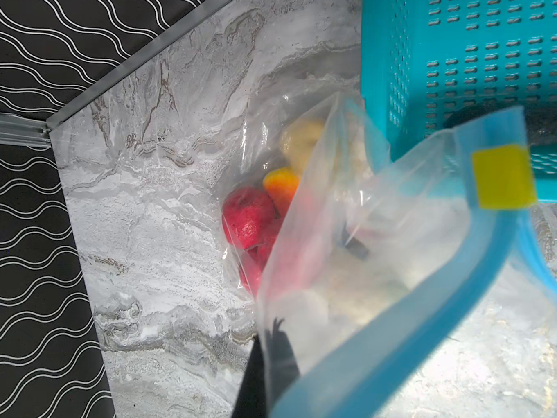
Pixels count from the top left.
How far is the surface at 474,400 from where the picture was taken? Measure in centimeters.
26.9
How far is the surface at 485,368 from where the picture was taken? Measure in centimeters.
26.4
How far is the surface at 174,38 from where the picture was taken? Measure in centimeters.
36.6
